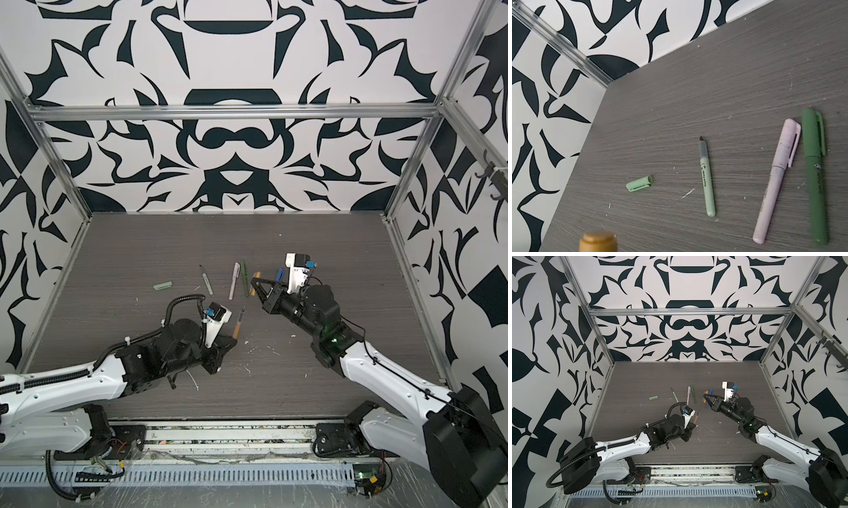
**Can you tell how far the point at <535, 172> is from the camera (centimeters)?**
67.4 cm

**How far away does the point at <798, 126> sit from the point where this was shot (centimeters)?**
35.3 cm

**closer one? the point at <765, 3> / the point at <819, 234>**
the point at <819, 234>

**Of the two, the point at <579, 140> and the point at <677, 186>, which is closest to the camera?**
the point at <677, 186>

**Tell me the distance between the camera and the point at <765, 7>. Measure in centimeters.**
51.6 cm

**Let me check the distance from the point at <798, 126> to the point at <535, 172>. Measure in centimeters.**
64.3 cm

